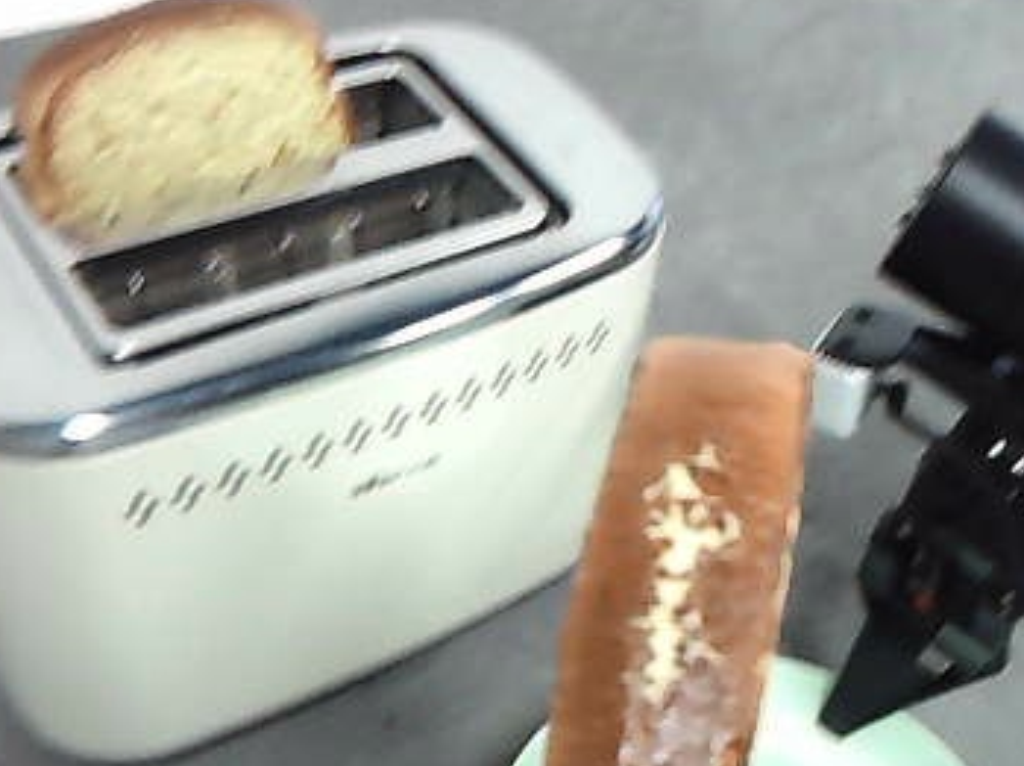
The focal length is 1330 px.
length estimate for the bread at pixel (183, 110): 3.9 inches.
